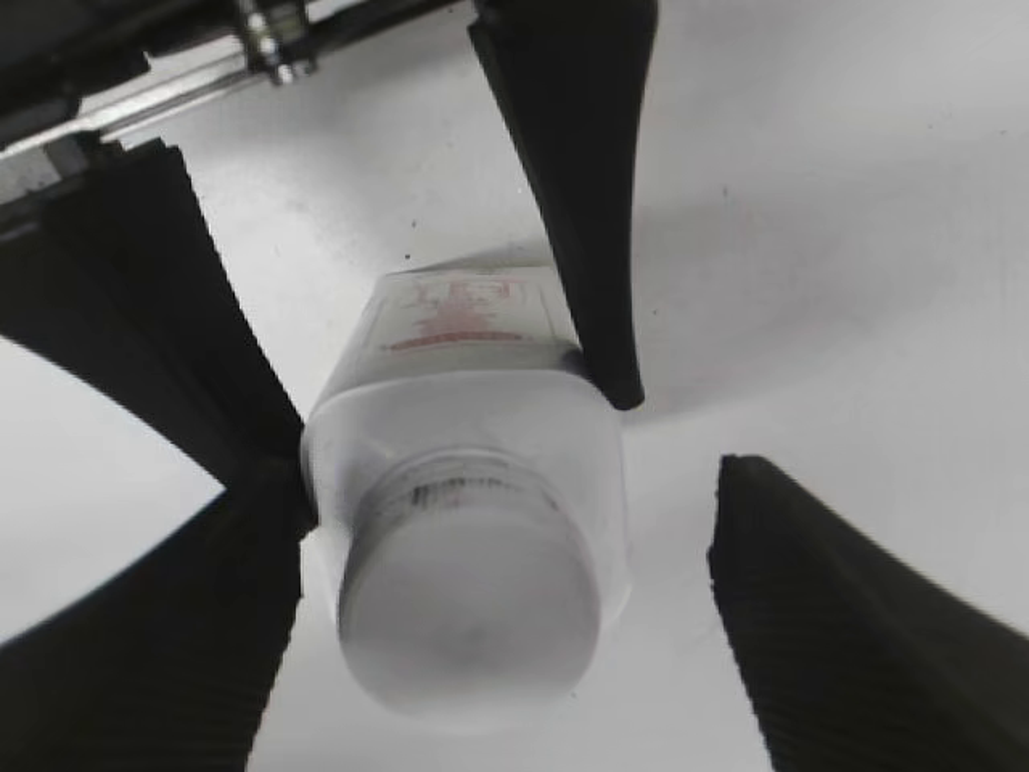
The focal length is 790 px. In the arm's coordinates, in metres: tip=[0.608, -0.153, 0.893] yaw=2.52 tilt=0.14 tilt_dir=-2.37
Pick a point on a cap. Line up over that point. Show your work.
Cap: pixel (467, 620)
Where the gripper would land: (510, 522)
Error right in the picture ≈ -0.007 m
Error up in the picture ≈ -0.009 m
Picture right, in the arm's axes = (cos(yaw), sin(yaw)) = (cos(2.52), sin(2.52)) = (-0.813, 0.582)
Picture up, in the arm's axes = (-sin(yaw), cos(yaw)) = (-0.582, -0.813)
Move = error right × picture right + error up × picture up = -0.007 × (-0.813, 0.582) + (-0.009) × (-0.582, -0.813) = (0.011, 0.003) m
New position = tip + move = (0.608, -0.153) + (0.011, 0.003) = (0.619, -0.150) m
Distance to move = √(0.011² + 0.003²) = 0.011 m
Lined up already (within 0.02 m)? 0.011 < 0.02, so yes
